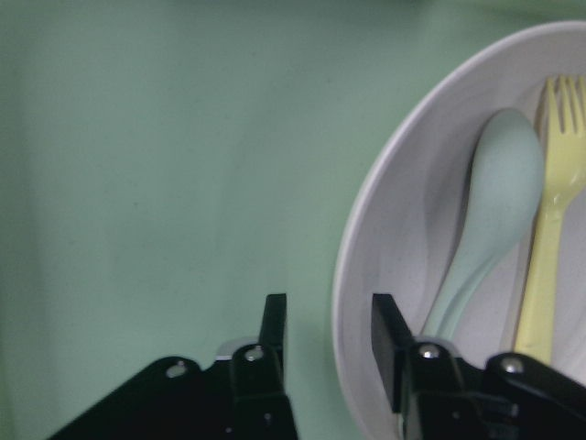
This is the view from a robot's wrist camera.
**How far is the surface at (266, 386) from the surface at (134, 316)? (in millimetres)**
Roughly 68 millimeters.

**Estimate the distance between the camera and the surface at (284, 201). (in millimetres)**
Roughly 155 millimeters.

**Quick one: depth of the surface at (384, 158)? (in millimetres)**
Roughly 156 millimeters.

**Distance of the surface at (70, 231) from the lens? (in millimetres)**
Roughly 131 millimeters.

